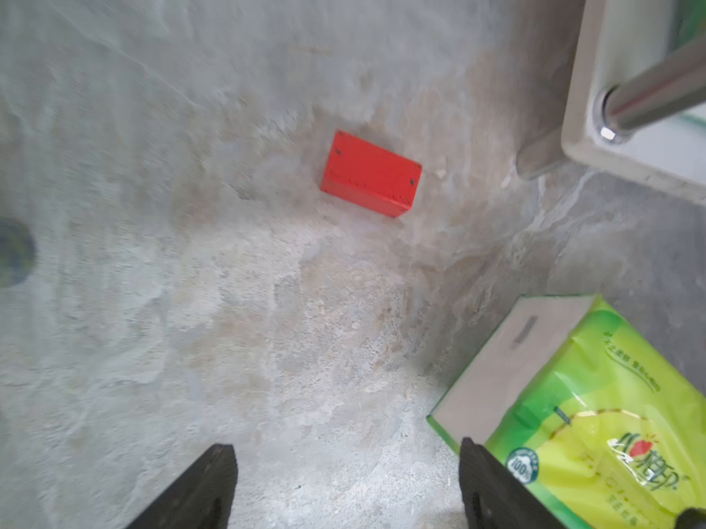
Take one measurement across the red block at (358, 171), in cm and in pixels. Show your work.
Actual span ~ 5.7 cm
Edges: (327, 159), (415, 193)
Span in the image = sqrt((415 - 327)**2 + (193 - 159)**2) = 94 px
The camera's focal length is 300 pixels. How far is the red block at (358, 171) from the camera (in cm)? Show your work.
Depth = focal length * actual span / span in the image = 300 * 5.7 / 94 = 18.2 cm
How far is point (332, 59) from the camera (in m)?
0.200
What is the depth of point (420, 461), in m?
0.219
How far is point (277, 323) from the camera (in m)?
0.200
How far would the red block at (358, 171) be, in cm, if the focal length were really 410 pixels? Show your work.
Depth = focal length * actual span / span in the image = 410 * 5.7 / 94 = 24.9 cm
